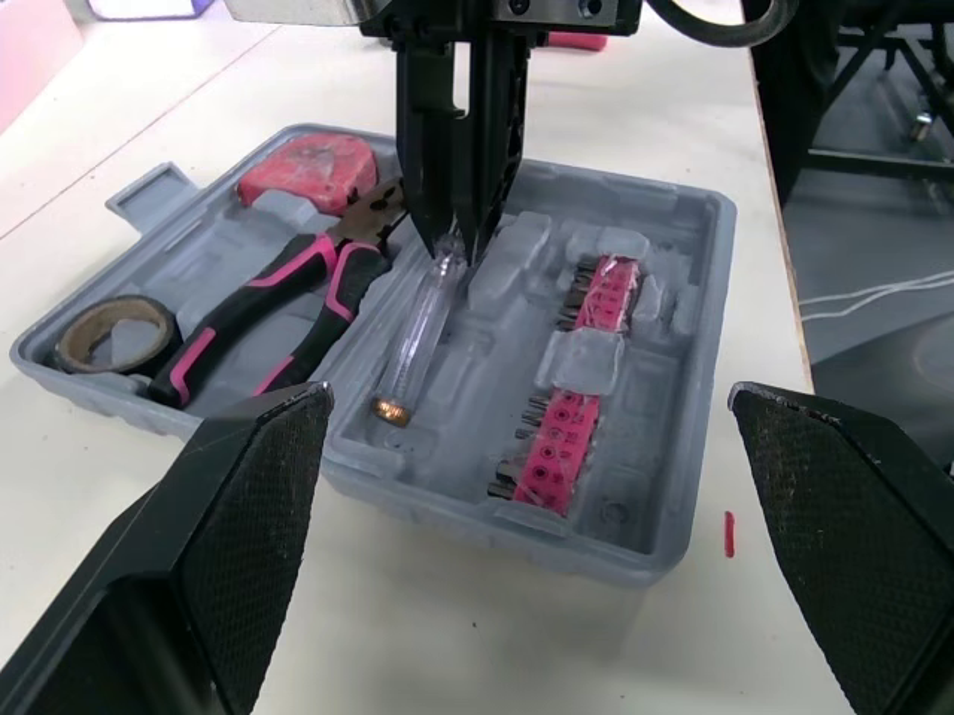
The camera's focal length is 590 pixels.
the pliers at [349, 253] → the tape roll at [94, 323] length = 4 in
